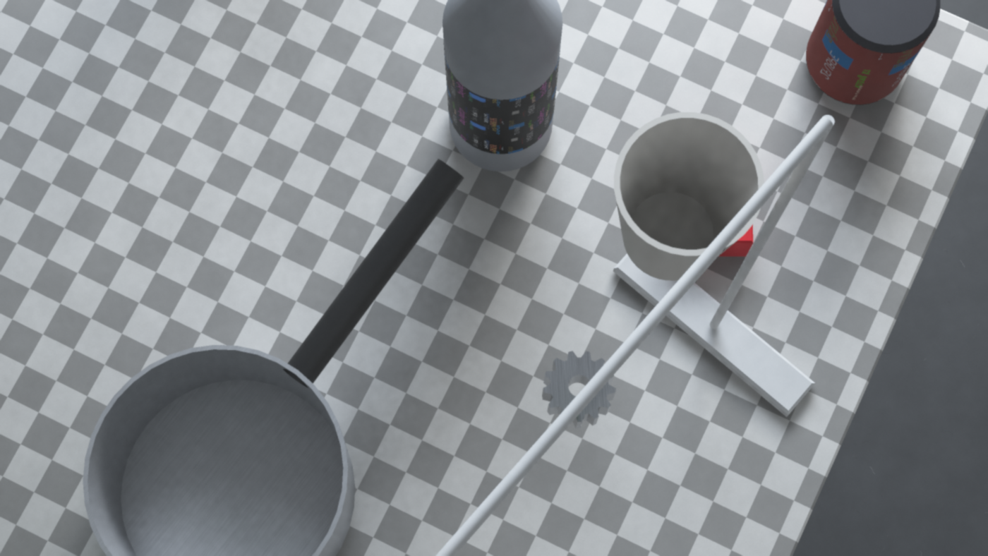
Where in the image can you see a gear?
[576,375]

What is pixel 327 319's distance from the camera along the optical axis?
3.706 ft

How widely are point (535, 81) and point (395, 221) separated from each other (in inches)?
5.14

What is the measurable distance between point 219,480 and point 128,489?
6.4 cm

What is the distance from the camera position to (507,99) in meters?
1.115

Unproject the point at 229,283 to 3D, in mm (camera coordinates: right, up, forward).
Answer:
(-190, -4, 1239)

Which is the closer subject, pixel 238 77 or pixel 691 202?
pixel 691 202

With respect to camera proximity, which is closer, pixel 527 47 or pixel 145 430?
pixel 527 47

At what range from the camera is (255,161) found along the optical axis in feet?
4.141

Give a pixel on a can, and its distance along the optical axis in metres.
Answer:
(867, 46), 1.171 metres

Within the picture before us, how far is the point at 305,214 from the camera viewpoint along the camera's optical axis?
4.108 feet

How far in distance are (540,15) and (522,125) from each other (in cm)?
12.9

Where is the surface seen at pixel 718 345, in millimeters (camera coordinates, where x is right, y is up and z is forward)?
(158, -47, 1216)

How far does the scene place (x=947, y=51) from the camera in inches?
50.57

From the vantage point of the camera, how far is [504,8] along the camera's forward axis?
1.029 meters

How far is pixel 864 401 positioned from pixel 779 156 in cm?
71.4

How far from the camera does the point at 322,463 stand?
1203mm

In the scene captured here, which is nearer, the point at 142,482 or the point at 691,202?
the point at 691,202

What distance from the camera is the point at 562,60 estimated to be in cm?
128.2
